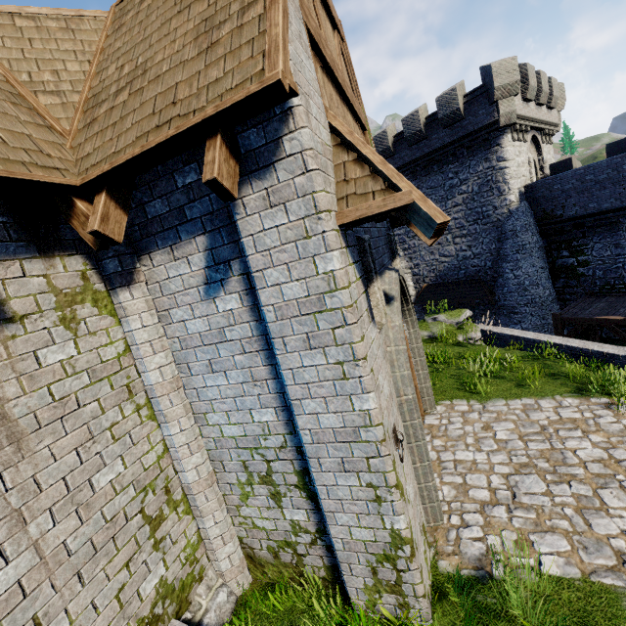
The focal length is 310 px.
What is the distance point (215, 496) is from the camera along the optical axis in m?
4.50

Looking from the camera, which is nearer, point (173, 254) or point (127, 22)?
point (173, 254)

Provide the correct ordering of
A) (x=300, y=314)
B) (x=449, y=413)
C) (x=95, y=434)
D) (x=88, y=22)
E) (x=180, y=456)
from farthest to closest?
(x=449, y=413)
(x=88, y=22)
(x=180, y=456)
(x=95, y=434)
(x=300, y=314)

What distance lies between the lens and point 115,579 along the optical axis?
348 cm

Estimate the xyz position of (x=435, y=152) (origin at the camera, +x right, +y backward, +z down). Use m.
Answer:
(8.21, -20.92, -10.76)

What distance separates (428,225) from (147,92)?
3.33 meters

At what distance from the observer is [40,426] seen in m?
3.11

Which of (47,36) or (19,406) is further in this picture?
(47,36)

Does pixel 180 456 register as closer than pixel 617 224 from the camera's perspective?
Yes

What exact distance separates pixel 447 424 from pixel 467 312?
6588 mm

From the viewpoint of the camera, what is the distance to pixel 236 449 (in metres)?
4.31

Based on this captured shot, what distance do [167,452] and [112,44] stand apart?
5766 mm

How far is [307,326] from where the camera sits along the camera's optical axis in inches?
128

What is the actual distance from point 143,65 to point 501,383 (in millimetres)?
9832

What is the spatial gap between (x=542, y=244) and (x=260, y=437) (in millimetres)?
22142

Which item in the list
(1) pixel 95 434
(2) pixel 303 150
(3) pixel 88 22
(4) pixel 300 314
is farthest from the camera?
(3) pixel 88 22

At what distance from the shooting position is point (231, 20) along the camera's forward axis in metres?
3.13

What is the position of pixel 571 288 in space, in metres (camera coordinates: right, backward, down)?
(16.13, -19.52, -1.56)

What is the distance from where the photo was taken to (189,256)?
3.78 metres

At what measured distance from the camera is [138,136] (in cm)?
321

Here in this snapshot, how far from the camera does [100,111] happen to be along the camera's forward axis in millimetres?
3811

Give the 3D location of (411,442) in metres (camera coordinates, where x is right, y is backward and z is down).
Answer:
(1.48, -4.70, 1.95)

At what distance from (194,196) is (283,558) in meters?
5.07
